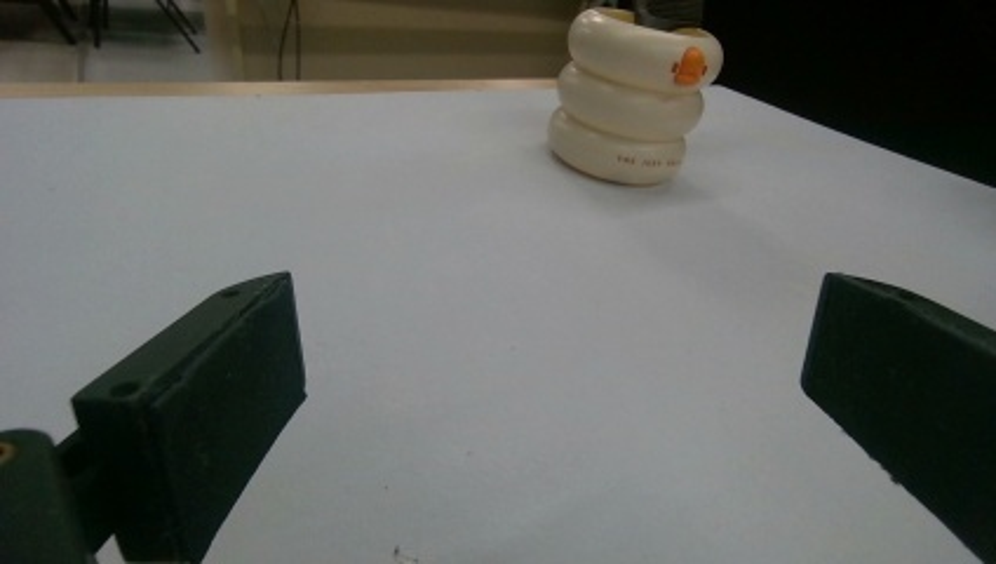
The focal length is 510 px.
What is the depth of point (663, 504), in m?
0.157
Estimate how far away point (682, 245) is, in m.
0.297
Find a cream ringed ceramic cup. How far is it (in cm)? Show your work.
Pixel: (630, 99)
Opposite edges: (558, 80), (701, 117)
Span in the image = sqrt((701 - 558)**2 + (117 - 80)**2) = 148 px
Real span ~ 9.9 cm
Depth = focal length * real span / span in the image = 510 * 9.9 / 148 = 34.1 cm
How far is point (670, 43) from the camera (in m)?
0.301
